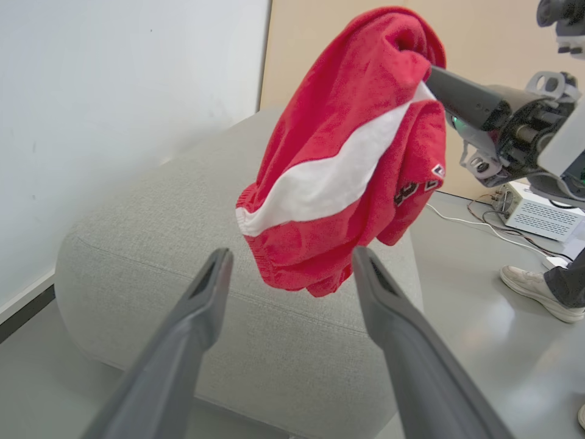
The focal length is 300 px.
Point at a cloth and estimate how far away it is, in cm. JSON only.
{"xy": [351, 171], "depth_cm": 16.4}
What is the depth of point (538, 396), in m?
0.710
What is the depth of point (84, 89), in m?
0.620
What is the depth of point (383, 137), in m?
0.159
